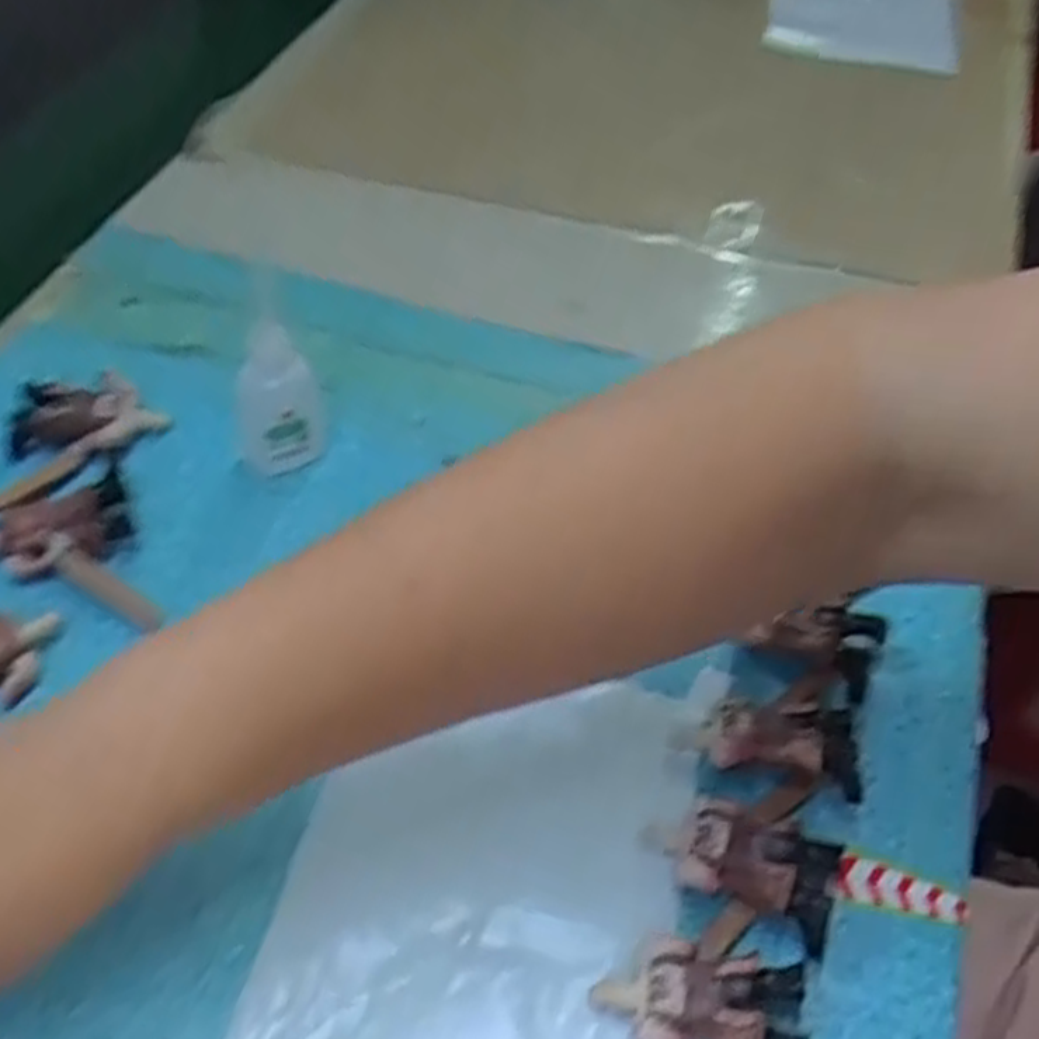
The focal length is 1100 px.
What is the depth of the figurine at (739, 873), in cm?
33.9
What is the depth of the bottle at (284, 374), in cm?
42.8
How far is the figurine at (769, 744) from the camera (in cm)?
36.4
